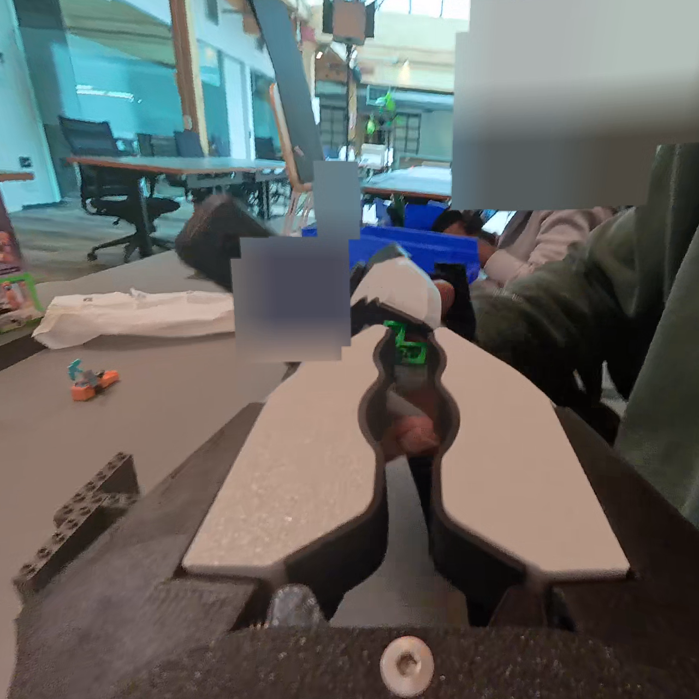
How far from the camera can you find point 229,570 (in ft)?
0.212

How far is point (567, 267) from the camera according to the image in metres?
0.401

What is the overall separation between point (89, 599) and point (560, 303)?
0.401 m

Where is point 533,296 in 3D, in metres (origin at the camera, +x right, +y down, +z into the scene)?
(0.174, -0.049, 0.388)

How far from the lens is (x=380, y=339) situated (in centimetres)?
11.6

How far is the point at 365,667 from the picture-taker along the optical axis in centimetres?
4.8

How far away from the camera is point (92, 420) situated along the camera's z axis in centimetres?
40.9

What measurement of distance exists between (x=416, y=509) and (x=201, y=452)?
0.817 feet

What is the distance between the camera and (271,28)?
1.089 metres

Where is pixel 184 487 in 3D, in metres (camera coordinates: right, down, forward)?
(-0.026, 0.024, 0.078)

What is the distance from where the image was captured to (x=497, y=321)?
36.8 cm

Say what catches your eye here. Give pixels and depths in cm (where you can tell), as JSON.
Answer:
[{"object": "grey bench", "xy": [4, 434], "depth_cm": 38.9}, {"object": "white plastic bag", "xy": [135, 315]}, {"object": "dark grey brick assembly", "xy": [83, 514], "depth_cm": 22.2}]

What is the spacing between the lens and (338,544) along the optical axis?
6.7 centimetres
